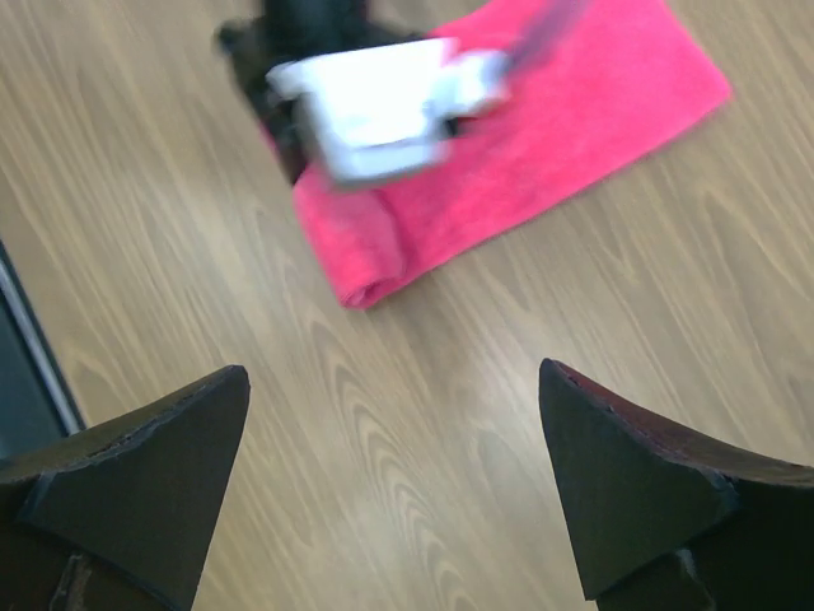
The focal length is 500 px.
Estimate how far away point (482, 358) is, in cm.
34.1
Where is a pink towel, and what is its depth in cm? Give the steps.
Position in the image: (626, 83)
Endpoints: (317, 254), (687, 37)
Span in the image = √((687 - 317)² + (254 - 37)²) = 429 px
Physical span ≈ 28.7 cm
Depth = focal length · physical span / span in the image = 500 · 28.7 / 429 = 33.4 cm
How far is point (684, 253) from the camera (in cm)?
33.8
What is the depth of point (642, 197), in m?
0.339
